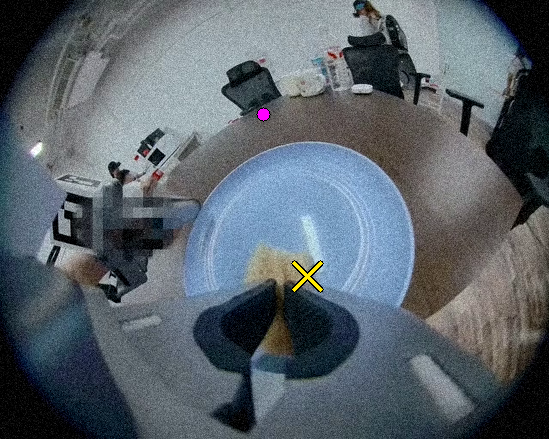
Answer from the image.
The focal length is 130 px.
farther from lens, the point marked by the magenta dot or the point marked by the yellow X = point marked by the magenta dot
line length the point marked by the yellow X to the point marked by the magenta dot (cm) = 55.8
